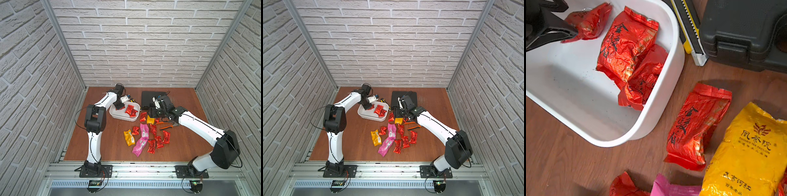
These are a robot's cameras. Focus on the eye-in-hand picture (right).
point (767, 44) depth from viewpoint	18.9 cm
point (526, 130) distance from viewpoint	38.8 cm
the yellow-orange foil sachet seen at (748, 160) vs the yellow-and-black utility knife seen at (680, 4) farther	The yellow-and-black utility knife
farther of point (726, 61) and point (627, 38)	Point (627, 38)
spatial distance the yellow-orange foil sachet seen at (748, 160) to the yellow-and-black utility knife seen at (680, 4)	20.2 cm
